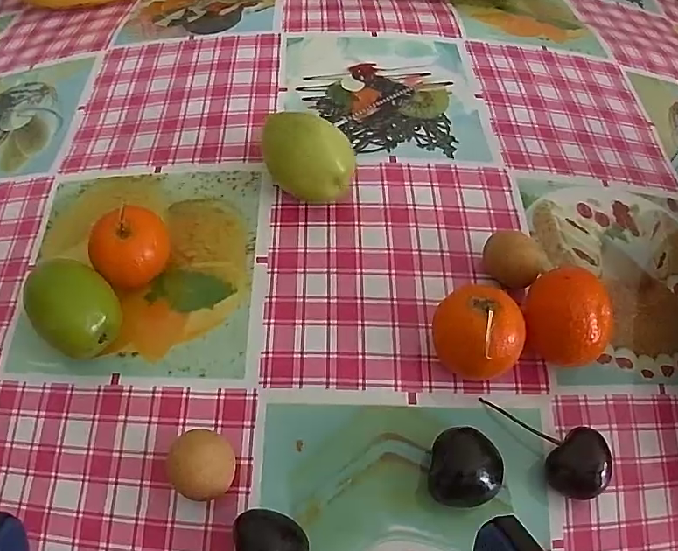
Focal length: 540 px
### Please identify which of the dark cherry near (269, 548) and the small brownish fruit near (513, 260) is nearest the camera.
The dark cherry.

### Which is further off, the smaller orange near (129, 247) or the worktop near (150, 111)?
The worktop.

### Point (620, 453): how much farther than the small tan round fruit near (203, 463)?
27 mm.

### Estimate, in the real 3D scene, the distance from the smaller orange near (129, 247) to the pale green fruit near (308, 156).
88 mm.

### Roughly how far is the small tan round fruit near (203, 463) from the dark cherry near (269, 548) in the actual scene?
38 mm.

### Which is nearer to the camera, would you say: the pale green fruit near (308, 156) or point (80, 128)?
The pale green fruit near (308, 156).

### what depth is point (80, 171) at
272 mm.

